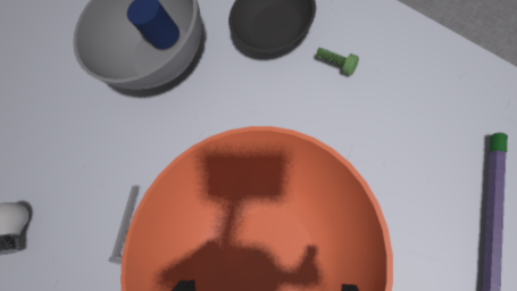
Hey, is the hex key within 0.06 m of your fingertips right now?
A: No
B: Yes
A
Hey, is the bowl at column 257, row 271 within 0.2 m of your fingertips right now?
A: No
B: Yes
B
Hey, is the cylinder within 0.53 m of your fingertips right now?
A: No
B: Yes
B
Hey, is the bowl at column 121, row 41 within 0.6 m of your fingertips right now?
A: Yes
B: No
A
Hey, is the bolt within 0.07 m of your fingertips right now?
A: No
B: Yes
A
Hey, is the pencil within 0.08 m of your fingertips right now?
A: Yes
B: No
B
